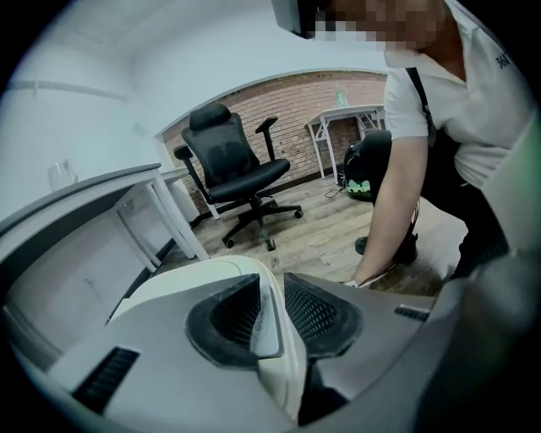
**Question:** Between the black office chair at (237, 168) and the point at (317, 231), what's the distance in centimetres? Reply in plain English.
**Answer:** About 78.0 cm.

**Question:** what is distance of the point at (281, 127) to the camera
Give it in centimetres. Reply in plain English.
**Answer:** Depth: 145.2 cm.

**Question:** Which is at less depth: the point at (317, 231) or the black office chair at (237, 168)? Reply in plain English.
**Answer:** The point at (317, 231).

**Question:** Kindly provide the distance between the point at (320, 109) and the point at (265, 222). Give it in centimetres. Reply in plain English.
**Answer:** Just about 159.1 cm.

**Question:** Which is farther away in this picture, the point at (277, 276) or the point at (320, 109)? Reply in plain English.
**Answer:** It would be the point at (320, 109).

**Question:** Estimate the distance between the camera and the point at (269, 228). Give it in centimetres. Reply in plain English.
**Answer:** Roughly 98.4 cm.

